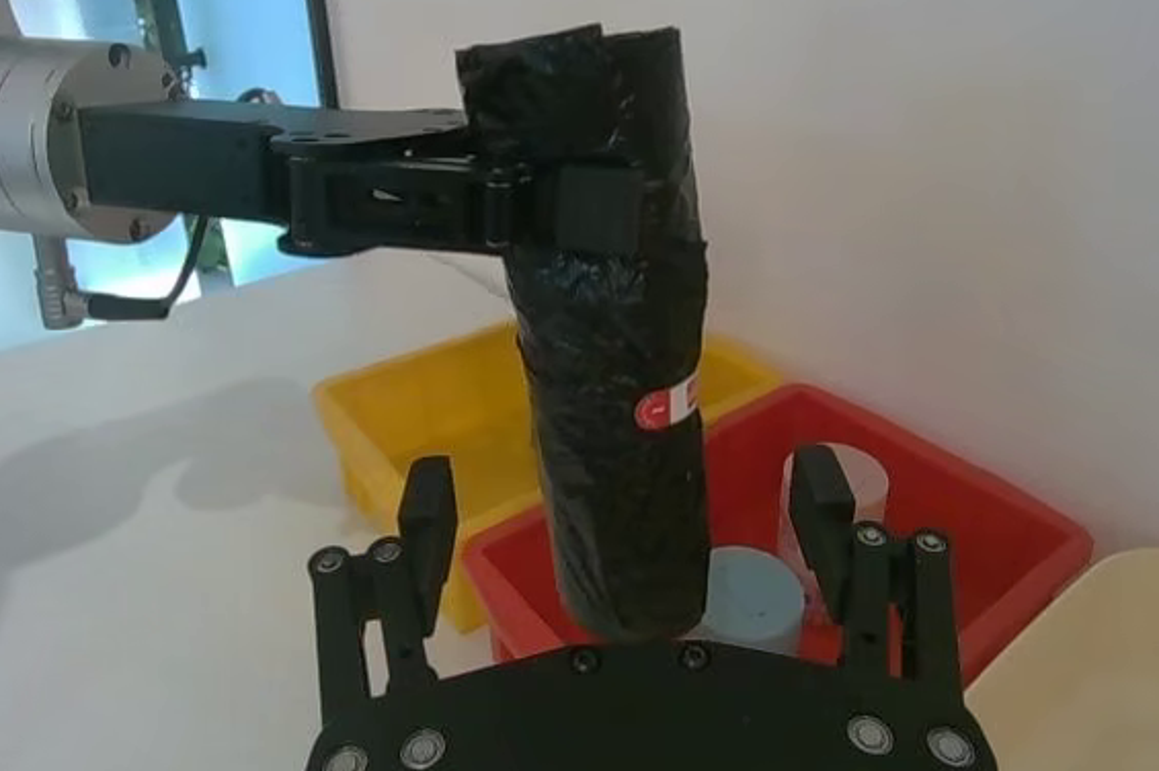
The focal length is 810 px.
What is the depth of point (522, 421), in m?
0.575
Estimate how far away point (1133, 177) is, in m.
0.348
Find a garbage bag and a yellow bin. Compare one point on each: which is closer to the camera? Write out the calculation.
Garbage bag: pixel (608, 322), depth ≈ 19.0 cm
Yellow bin: pixel (452, 398), depth ≈ 55.5 cm
Depths: 19.0 < 55.5
Closer to the camera: garbage bag
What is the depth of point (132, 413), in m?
0.591
